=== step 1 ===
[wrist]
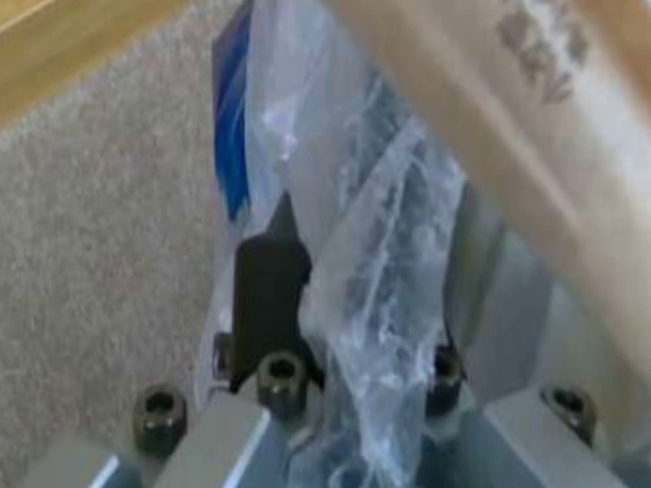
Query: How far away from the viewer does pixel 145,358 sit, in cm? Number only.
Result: 42.1
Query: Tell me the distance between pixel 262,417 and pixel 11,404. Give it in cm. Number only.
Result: 35.7
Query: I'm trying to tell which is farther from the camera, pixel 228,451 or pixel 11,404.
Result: pixel 11,404
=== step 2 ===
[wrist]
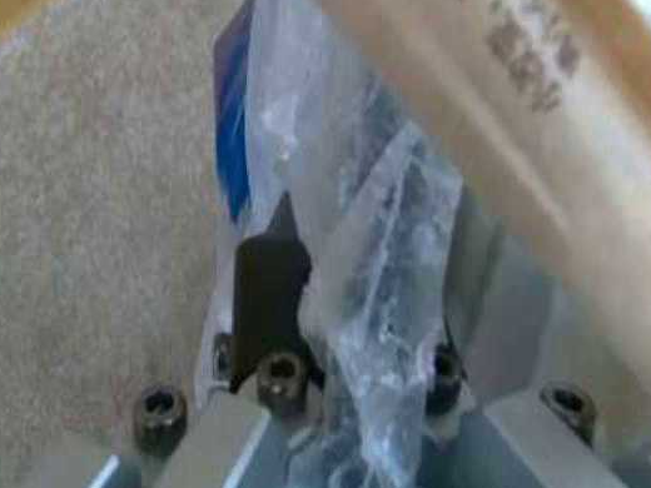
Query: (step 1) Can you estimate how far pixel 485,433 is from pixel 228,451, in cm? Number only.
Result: 3.8
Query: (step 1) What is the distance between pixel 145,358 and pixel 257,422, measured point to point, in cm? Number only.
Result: 35.4
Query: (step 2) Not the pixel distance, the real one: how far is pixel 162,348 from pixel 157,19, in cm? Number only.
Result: 20.5
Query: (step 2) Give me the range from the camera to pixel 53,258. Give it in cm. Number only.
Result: 41.4
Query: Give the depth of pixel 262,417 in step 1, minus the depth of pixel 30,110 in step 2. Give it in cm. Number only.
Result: -34.4
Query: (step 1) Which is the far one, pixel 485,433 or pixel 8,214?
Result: pixel 8,214
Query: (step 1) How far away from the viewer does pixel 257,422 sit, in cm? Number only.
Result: 9.0
